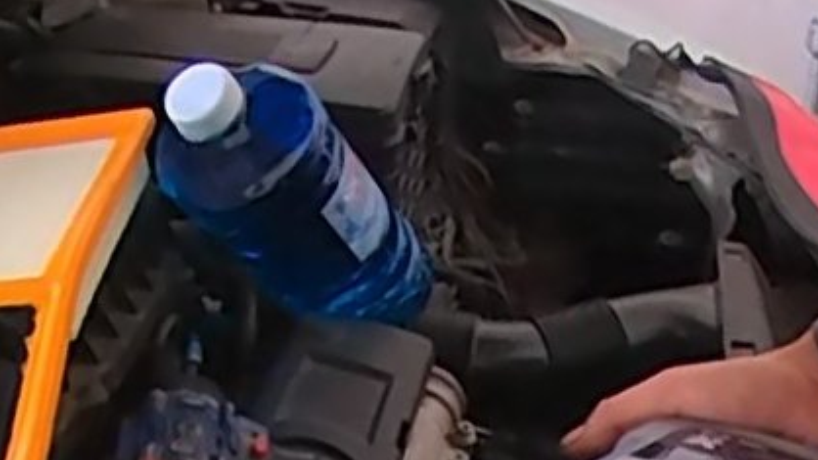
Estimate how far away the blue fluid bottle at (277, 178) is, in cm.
72.8
